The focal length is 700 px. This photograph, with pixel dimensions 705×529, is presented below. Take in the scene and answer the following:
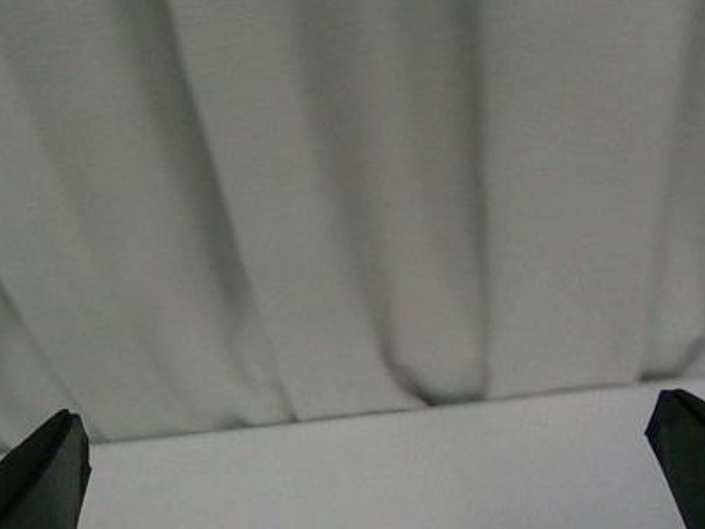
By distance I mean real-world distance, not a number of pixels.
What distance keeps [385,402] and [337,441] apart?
42 mm

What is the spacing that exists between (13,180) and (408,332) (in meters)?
0.230

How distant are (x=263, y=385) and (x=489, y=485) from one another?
0.149 meters

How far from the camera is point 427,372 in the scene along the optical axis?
44.4cm

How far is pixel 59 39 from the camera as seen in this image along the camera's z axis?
28.7 centimetres

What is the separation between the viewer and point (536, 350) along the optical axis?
0.421m

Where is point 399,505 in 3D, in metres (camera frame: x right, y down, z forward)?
(0.027, 0.145, 0.428)

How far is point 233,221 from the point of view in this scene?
0.340 m

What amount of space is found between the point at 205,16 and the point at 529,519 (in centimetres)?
32.0

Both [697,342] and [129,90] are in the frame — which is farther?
[697,342]

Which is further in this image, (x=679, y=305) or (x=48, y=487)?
(x=679, y=305)

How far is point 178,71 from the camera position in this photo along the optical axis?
31.1cm

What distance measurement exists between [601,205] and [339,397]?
0.654 feet

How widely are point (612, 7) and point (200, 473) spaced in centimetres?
36.2

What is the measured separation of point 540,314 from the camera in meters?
0.398

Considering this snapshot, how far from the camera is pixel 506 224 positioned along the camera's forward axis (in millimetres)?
351

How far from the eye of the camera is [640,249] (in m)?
0.374

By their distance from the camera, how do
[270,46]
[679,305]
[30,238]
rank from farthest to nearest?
[679,305] > [30,238] > [270,46]

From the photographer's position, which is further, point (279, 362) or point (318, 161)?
point (279, 362)

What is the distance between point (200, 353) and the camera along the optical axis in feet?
1.370

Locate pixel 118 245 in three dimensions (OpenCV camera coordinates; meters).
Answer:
(-0.122, -0.010, 0.356)

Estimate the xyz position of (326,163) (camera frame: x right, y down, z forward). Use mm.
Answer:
(-13, -48, 335)

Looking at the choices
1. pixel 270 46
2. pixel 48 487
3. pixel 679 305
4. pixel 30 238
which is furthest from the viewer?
pixel 679 305
